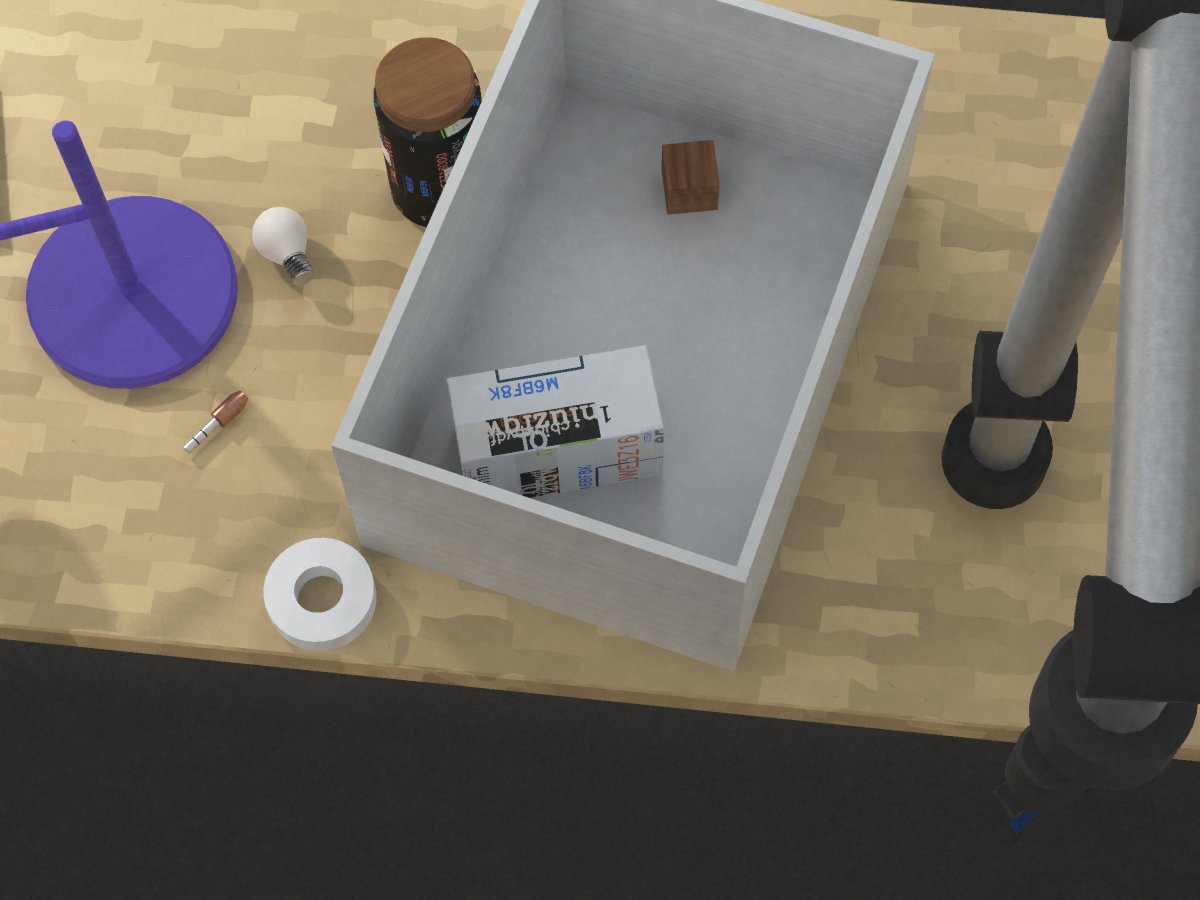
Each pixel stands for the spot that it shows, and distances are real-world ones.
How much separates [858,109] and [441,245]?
0.307 meters

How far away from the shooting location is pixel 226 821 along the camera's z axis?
2441mm

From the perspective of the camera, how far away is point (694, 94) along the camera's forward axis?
1.684 metres

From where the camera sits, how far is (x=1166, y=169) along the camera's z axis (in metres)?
1.038

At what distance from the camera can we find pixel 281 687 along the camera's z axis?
2.495 metres

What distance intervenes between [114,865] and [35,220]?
104.8 cm

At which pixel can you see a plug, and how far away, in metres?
[219, 418], 1.631 metres

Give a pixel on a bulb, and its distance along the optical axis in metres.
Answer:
[284,242], 1.660 metres

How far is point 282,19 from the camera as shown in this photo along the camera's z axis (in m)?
1.767

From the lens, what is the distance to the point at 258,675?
2500 mm

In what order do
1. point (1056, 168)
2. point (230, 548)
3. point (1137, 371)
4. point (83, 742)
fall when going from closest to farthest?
point (1137, 371) → point (230, 548) → point (1056, 168) → point (83, 742)

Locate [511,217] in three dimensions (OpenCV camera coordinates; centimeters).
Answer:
(-6.2, -16.2, 169.8)

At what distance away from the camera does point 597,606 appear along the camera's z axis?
1548mm

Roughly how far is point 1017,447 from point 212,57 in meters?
0.647

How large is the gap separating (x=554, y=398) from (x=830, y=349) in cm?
18.7

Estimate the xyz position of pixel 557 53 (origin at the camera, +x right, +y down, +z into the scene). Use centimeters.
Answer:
(-2.9, -27.3, 167.4)

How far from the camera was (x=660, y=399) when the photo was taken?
1.643 m

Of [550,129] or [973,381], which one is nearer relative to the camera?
[973,381]

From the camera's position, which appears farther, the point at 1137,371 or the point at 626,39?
the point at 626,39
